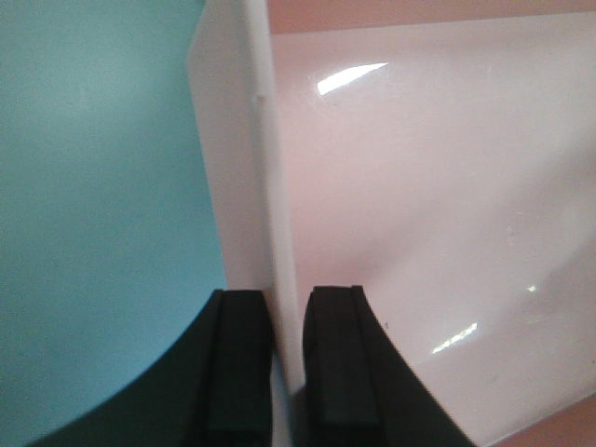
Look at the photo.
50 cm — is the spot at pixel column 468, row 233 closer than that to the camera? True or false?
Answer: True
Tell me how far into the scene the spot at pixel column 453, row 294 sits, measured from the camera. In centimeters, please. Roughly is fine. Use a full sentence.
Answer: The z-distance from the camera to the spot at pixel column 453, row 294 is 24 cm.
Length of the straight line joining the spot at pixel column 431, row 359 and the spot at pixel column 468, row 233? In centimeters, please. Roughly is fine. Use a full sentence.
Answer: The real-world distance between the spot at pixel column 431, row 359 and the spot at pixel column 468, row 233 is approximately 7 cm.
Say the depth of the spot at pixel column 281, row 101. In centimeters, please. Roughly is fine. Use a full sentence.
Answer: From where the picture was taken, the spot at pixel column 281, row 101 is about 20 cm away.
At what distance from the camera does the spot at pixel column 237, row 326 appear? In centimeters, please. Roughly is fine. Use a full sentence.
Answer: The z-distance from the camera to the spot at pixel column 237, row 326 is 9 cm.
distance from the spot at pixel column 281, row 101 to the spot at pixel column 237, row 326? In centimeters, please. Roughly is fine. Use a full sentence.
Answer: Taking depth into account, the spot at pixel column 281, row 101 and the spot at pixel column 237, row 326 are 13 cm apart.
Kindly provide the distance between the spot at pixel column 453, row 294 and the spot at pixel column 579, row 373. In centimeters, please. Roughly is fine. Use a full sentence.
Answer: The Euclidean distance from the spot at pixel column 453, row 294 to the spot at pixel column 579, row 373 measures 11 cm.
